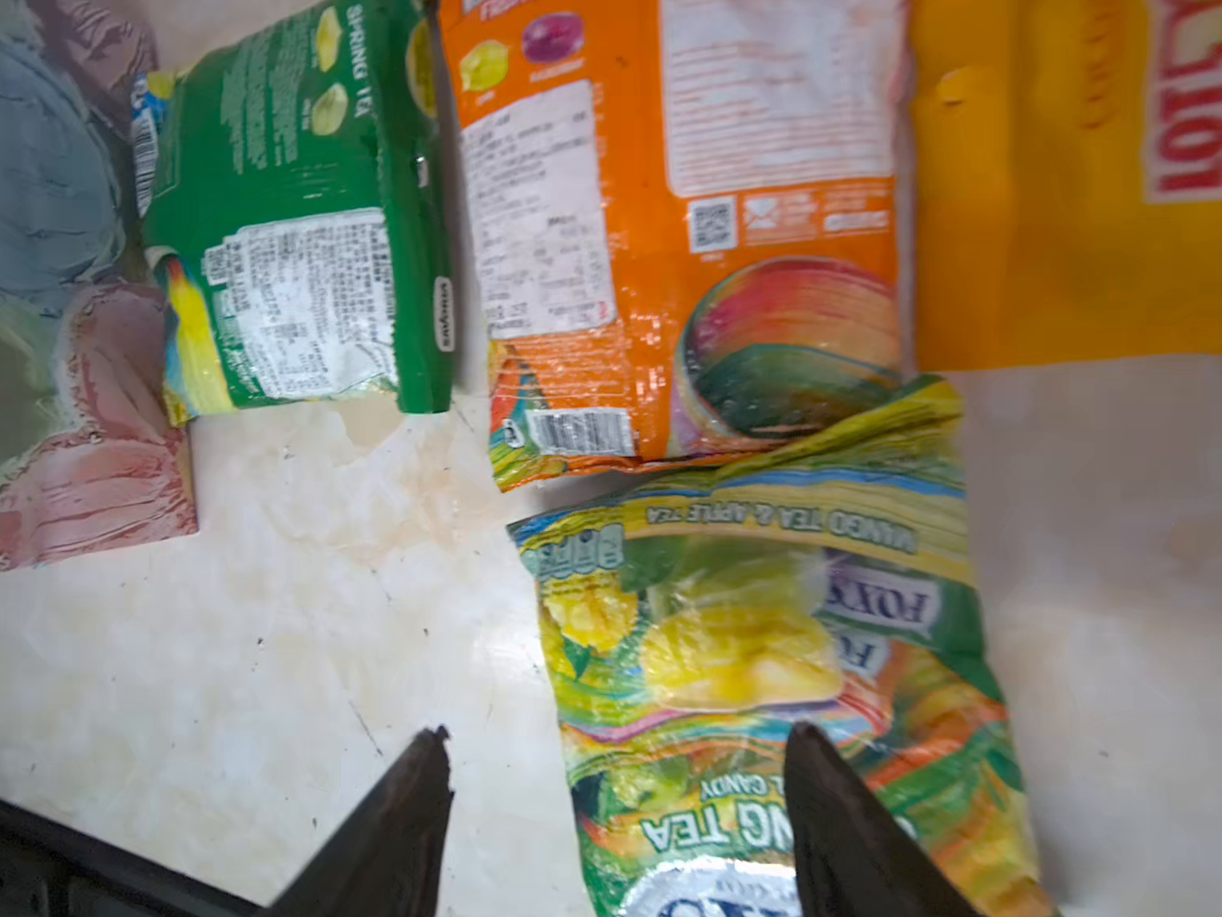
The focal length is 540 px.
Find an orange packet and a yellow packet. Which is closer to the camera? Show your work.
Orange packet: pixel (680, 139), depth ≈ 13.5 cm
Yellow packet: pixel (1159, 145), depth ≈ 9.7 cm
Comparison: 9.7 < 13.5
Closer: yellow packet
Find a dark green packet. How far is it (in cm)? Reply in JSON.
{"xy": [286, 142], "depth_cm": 17.9}
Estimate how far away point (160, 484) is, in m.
0.230
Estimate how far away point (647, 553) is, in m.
0.146
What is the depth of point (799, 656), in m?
0.133
